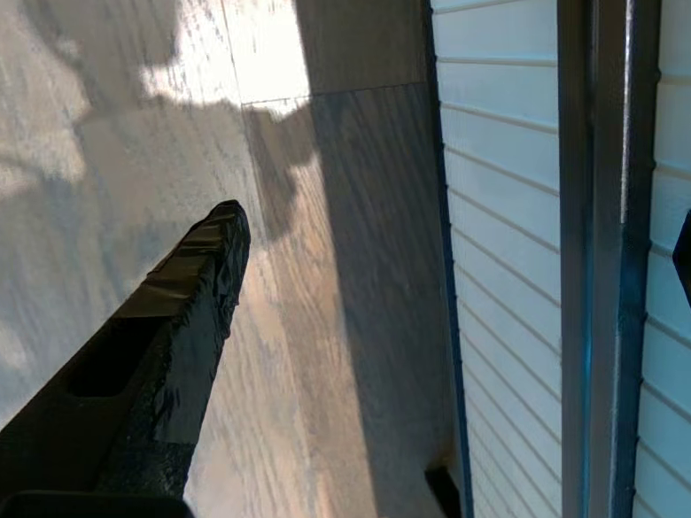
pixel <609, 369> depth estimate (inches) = 6.4
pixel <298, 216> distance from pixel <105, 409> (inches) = 13.4
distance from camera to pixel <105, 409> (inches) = 3.1
